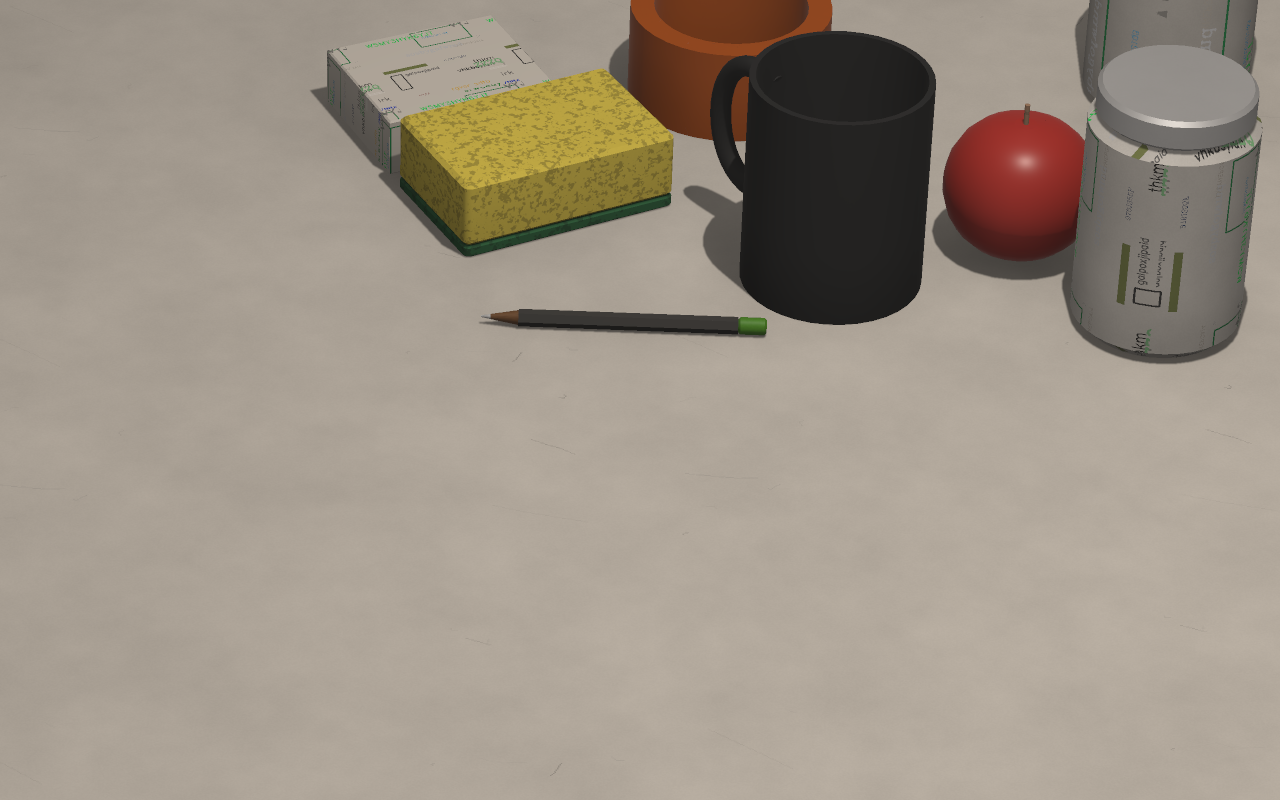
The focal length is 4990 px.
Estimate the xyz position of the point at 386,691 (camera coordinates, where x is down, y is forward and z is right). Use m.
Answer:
(0.120, 2.056, -0.104)

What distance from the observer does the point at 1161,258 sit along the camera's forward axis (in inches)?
88.41

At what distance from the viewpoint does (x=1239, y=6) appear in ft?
7.948

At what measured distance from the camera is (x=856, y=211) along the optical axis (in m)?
2.263

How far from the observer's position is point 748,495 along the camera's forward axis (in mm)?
2181

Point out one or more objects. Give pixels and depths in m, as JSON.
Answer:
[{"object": "box", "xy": [422, 77], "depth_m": 2.414}, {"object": "mug", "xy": [830, 173], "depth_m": 2.252}]

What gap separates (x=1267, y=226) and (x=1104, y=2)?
0.469 feet

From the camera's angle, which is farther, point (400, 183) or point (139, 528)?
point (400, 183)

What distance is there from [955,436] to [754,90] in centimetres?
18.4

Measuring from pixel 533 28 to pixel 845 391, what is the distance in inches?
13.94

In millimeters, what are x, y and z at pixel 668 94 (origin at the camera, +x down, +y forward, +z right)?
(-149, 2427, 14)

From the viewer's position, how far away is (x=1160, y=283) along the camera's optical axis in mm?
2253

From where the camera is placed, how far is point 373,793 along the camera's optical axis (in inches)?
78.72

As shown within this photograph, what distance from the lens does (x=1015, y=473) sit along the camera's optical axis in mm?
2201

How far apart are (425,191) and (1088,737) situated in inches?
19.07

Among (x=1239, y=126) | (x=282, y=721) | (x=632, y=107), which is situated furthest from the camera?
(x=632, y=107)

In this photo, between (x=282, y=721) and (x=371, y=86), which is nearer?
(x=282, y=721)

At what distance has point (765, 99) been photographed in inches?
88.73
